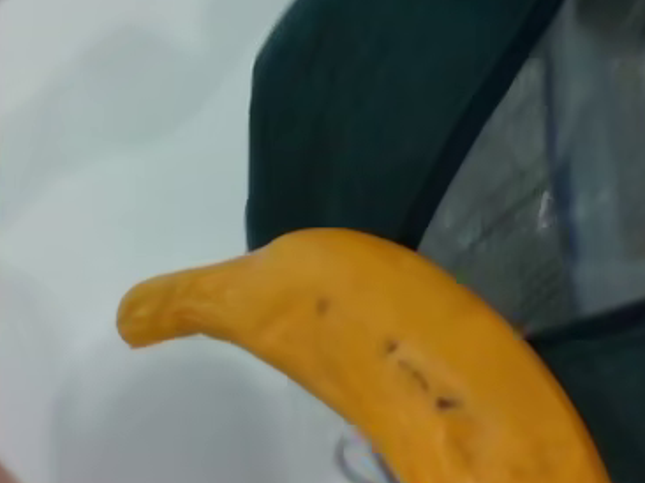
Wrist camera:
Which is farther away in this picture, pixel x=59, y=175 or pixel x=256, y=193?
pixel x=59, y=175
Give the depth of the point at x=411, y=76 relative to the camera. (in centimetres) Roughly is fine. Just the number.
26
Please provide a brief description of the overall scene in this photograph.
A yellow-orange curved fruit with a few dark marks extends from the left of centre towards the lower right. Behind it is a dark green item with a greyish, transparent-looking panel, and both appear against a pale, whitish surface.
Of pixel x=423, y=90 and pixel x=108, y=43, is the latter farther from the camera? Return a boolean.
true
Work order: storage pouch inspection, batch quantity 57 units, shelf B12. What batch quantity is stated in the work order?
The stated batch quantity is 57 units.
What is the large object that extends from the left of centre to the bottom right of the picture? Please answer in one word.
Banana
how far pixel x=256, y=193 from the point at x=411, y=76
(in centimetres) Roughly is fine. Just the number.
5
